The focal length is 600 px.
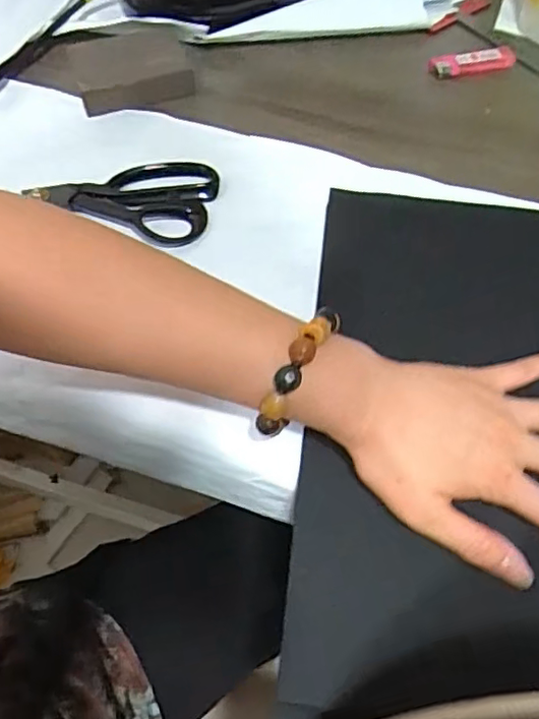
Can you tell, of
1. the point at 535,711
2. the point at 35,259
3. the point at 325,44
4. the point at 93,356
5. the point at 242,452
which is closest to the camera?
the point at 535,711

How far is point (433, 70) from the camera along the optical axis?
537 mm

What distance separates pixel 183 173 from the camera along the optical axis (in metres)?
0.48

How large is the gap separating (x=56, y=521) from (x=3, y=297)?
869mm

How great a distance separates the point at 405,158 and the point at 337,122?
70 mm

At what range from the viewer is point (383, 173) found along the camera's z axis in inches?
18.65

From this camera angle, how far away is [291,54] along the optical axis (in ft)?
1.85

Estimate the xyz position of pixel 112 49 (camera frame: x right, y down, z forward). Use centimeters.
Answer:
(-13.6, -26.9, 51.9)

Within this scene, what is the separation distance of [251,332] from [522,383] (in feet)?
0.57

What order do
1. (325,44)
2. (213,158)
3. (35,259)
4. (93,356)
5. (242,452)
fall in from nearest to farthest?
(35,259), (93,356), (242,452), (213,158), (325,44)

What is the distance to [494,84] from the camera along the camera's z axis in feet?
1.75

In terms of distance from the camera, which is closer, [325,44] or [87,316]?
[87,316]

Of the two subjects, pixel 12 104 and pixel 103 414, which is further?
pixel 12 104

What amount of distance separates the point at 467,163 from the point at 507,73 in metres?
0.11

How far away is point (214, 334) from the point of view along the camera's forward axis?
30.4 cm

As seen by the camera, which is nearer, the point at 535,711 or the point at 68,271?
the point at 535,711

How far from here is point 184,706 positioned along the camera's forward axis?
468mm

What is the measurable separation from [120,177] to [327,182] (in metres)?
0.16

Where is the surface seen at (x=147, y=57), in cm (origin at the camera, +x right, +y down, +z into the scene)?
(-10.3, -25.5, 50.6)

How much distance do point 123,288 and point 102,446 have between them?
0.17 metres

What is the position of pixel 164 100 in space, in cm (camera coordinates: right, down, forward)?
(-9.2, -22.7, 52.5)

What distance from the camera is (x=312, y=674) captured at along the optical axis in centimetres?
30.3

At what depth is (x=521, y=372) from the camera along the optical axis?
14.21 inches
